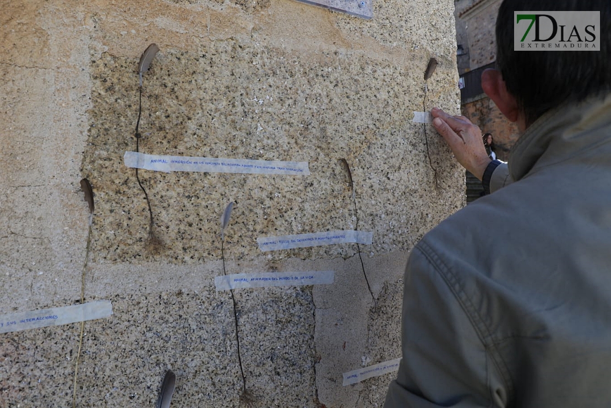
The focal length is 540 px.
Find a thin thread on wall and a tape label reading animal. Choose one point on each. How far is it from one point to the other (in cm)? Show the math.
Thin thread on wall: at (141, 70), depth ≈ 104.5 cm
Tape label reading animal: at (212, 164), depth ≈ 110.7 cm
Difference across the image ≈ 21.8 cm
Depth difference = 110.7 - 104.5 = 6.2 cm
Total distance = √(difference across the image² + depth difference²) = √(21.8² + 6.2²) = 22.7 cm
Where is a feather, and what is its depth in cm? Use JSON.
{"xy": [146, 60], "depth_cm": 104.5}
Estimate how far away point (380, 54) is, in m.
1.340
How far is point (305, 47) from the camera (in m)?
1.243
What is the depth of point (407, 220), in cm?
134.6
